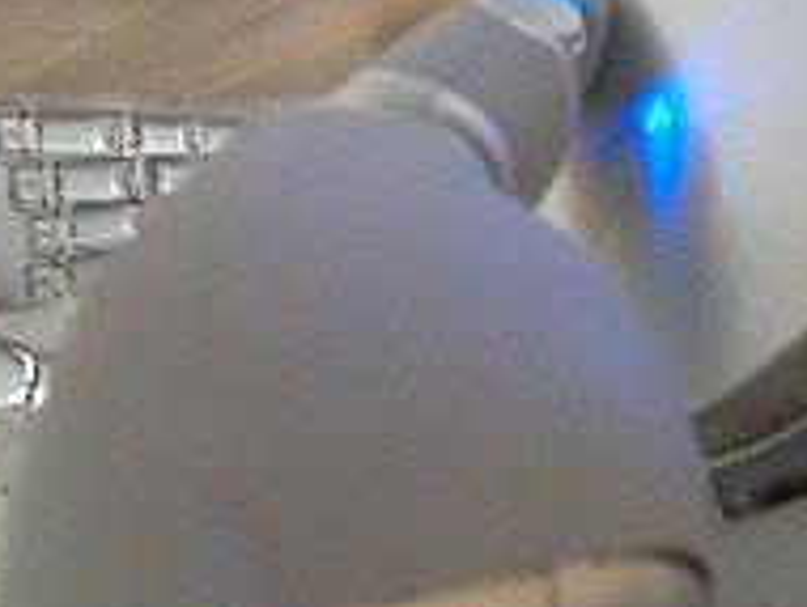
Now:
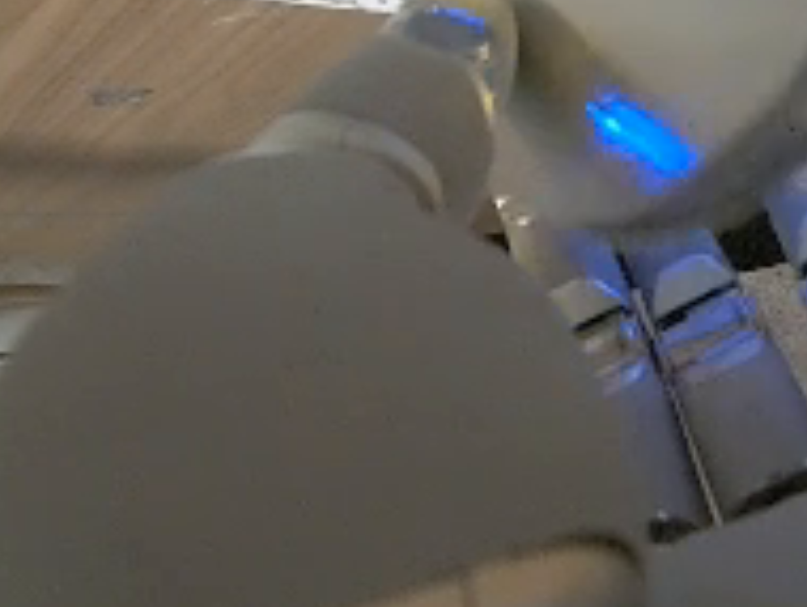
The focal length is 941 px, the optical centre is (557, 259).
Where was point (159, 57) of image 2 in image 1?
out of view
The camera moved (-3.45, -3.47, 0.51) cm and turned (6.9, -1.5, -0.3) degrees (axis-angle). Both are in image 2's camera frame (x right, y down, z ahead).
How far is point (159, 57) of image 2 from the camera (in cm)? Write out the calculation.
Same point in image 1: out of view, so can't triangulate
Depth by eye ≈ 33.0 cm
